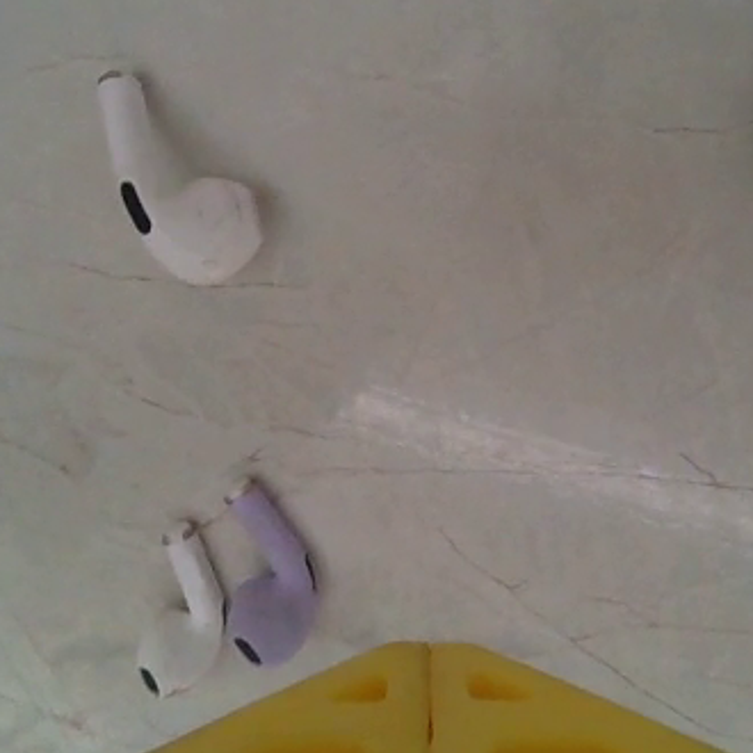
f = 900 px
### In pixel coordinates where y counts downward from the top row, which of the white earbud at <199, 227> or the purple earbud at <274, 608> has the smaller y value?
The white earbud

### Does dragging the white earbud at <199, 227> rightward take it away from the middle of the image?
No

